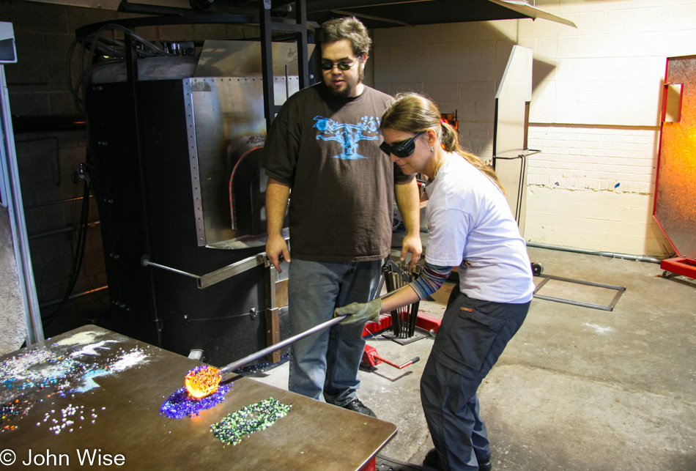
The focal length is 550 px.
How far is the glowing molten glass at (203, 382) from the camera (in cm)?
160.4
